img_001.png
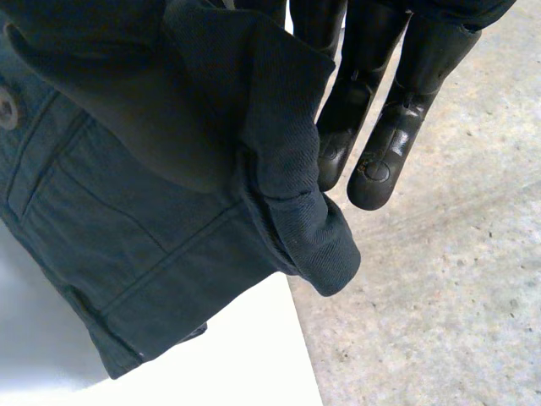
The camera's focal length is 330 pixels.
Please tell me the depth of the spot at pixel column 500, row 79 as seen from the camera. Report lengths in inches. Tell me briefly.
Looks like 28 inches.
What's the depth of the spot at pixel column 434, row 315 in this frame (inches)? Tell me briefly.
I'd say 25 inches.
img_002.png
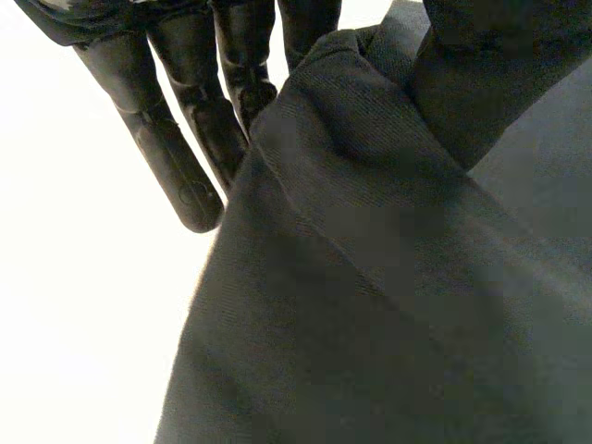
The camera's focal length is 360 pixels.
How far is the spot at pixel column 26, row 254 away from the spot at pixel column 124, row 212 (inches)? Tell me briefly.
5 inches
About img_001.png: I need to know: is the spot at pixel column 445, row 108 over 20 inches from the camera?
Yes.
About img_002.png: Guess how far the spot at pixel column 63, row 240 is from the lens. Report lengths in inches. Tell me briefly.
The depth is 20 inches.
